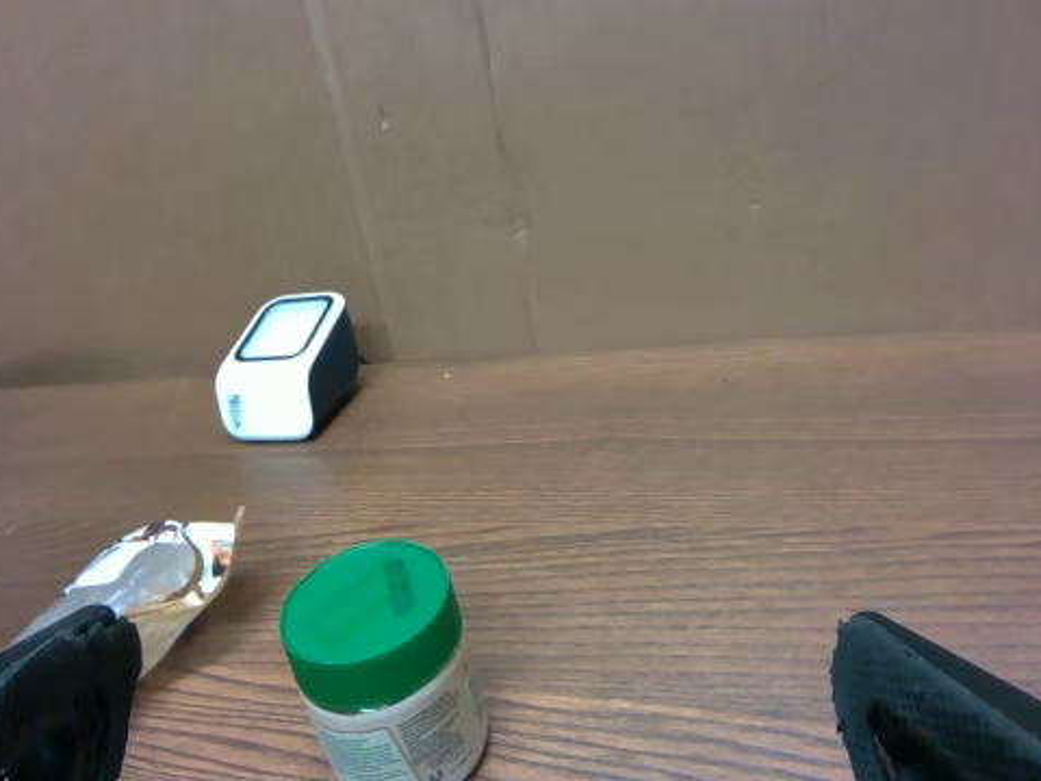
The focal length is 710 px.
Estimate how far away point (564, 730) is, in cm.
29.5
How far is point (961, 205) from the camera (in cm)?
52.0
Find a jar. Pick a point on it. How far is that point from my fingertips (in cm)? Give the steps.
Where the fingertips would meet: at (497, 646), depth ≈ 9.5 cm
Jar: at (387, 680), depth ≈ 24.2 cm
Forward = object depth − fingertip depth = 24.2 − 9.5 = 14.7 cm
Right of the fingertips ≈ -3.9 cm
Down from the fingertips ≈ 6.6 cm
Total distance = √(forward² + right² + down²) = √(14.7² + (-3.9)² + 6.6²) = 16.6 cm
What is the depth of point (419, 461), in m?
0.519
